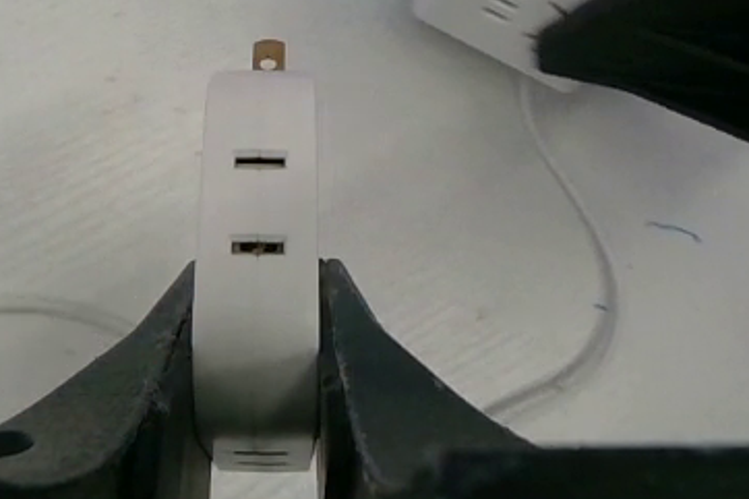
Once the photo is flipped left to right, which side of the frame holds the white plug, left or right?
right
If the white plug were pushed directly away from the centre of the photo, which way would it move in the image, left or right?
left
